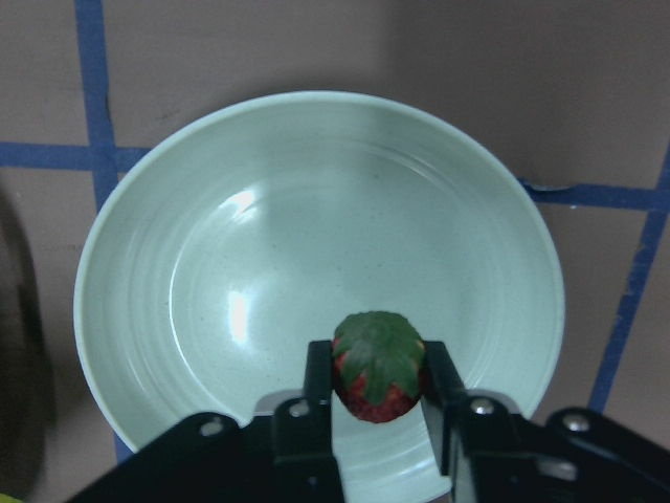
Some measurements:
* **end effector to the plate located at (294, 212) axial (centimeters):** 4.8
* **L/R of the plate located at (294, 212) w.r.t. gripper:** left
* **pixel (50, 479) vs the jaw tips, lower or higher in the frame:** lower
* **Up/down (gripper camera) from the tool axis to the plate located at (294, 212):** up
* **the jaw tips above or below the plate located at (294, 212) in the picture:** below
